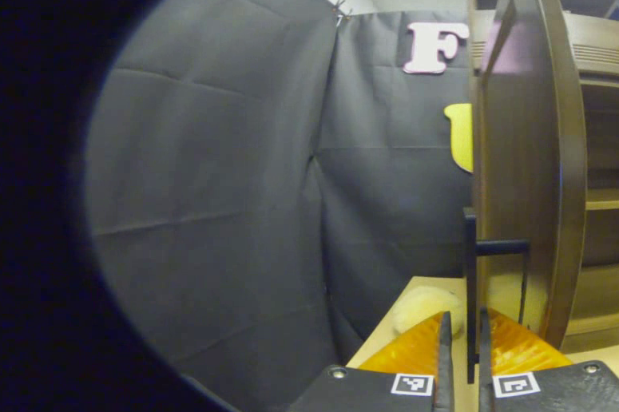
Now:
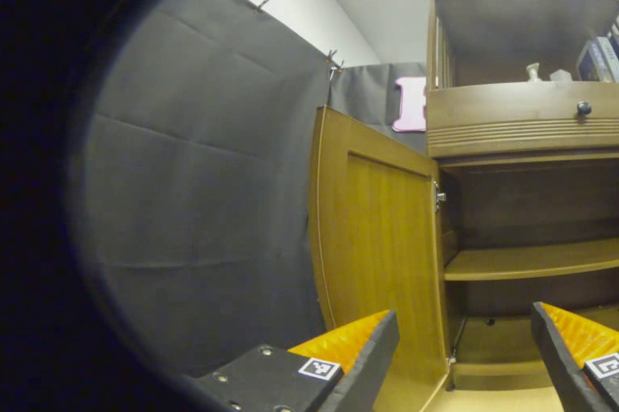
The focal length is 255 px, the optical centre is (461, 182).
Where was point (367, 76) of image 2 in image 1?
[377, 22]
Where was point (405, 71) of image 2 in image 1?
[417, 17]
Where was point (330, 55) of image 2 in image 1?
[337, 4]
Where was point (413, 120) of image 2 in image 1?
[426, 62]
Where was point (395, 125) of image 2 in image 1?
[407, 67]
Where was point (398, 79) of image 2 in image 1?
[411, 24]
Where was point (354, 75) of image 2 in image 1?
[363, 21]
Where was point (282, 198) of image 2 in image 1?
[281, 142]
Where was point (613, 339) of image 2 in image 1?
on the gripper
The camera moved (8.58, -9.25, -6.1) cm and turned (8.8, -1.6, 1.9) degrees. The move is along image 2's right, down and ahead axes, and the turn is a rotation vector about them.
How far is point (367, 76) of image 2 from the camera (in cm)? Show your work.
Match in image 1: (377, 22)
Lens distortion: too large to triangulate
Depth ~ 124.7 cm
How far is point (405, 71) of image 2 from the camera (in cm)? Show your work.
Match in image 1: (417, 17)
Lens distortion: too large to triangulate
Depth ~ 127.0 cm
